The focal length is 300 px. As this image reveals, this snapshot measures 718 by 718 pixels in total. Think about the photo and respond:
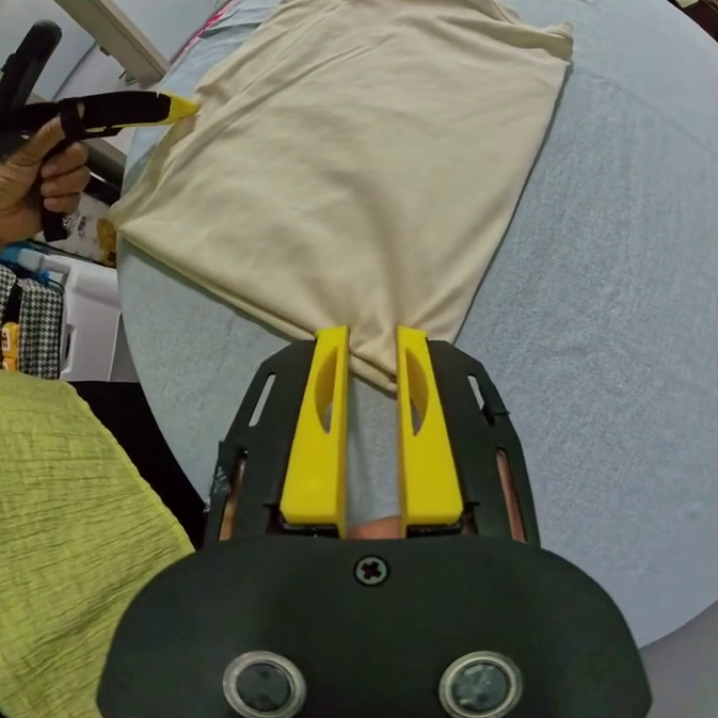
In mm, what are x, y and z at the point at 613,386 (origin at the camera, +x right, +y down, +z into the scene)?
(267, 32, 244)

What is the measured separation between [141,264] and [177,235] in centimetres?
8.6

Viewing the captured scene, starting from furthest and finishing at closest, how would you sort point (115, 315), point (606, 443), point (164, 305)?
point (115, 315) → point (164, 305) → point (606, 443)

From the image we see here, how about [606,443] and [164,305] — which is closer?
[606,443]

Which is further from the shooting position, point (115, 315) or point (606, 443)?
point (115, 315)

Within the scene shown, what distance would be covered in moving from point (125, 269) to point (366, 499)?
1.431ft

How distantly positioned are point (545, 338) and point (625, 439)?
0.509 ft

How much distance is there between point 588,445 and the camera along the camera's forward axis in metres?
0.249

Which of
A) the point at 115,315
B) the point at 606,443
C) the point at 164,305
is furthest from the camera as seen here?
the point at 115,315

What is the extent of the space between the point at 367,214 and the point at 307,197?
0.067 metres

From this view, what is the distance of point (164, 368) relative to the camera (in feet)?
1.072

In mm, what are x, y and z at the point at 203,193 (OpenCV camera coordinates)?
(-190, -194, 300)

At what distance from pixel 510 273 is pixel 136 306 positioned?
0.457 metres

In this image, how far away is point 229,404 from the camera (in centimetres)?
30.9

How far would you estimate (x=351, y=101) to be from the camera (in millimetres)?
269

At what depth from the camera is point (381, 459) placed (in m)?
0.284

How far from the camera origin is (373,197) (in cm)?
26.7

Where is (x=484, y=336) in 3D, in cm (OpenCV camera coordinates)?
(12.0, -2.1, 26.9)

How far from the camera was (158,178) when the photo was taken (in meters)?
0.309

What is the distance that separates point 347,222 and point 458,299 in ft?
0.426

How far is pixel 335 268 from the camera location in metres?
0.277

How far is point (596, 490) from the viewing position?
0.806ft
